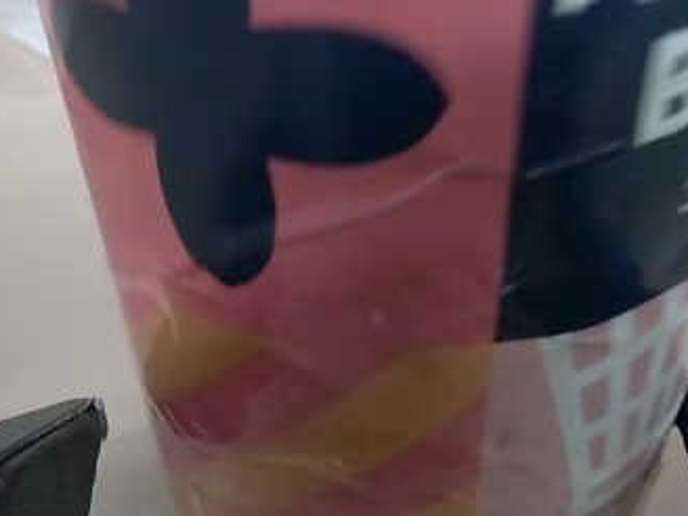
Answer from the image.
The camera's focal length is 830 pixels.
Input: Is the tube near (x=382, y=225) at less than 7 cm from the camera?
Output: yes
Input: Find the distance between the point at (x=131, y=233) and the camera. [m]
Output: It's 0.068 m away.
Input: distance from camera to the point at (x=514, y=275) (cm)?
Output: 5.8 cm from the camera.
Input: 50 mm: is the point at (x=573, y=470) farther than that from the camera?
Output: yes
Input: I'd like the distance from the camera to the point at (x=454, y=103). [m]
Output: The camera is 0.051 m from the point at (x=454, y=103).
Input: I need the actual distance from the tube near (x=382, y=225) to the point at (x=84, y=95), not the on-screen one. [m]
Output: Roughly 0.025 m in a straight line.
